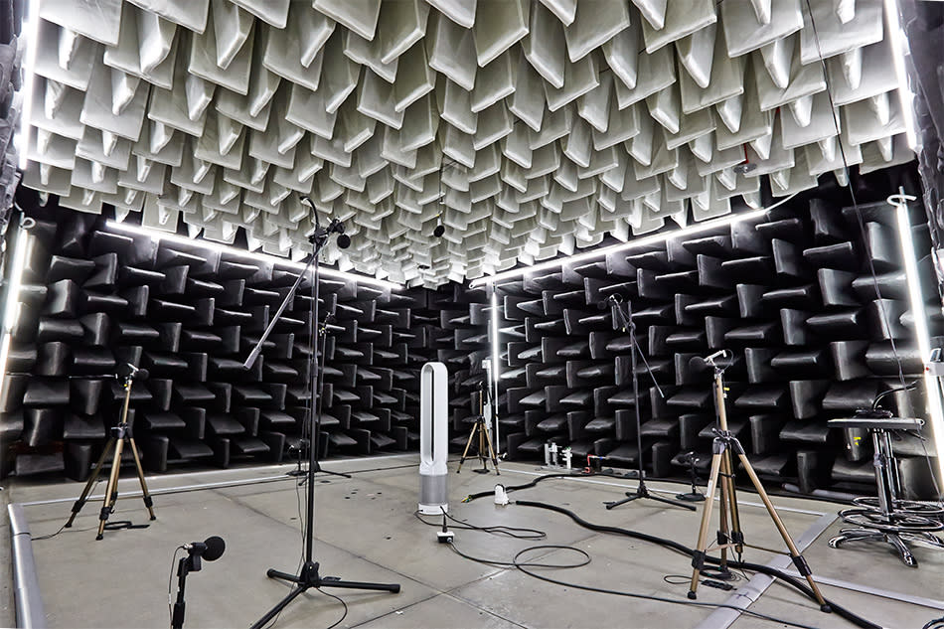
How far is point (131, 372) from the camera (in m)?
3.091
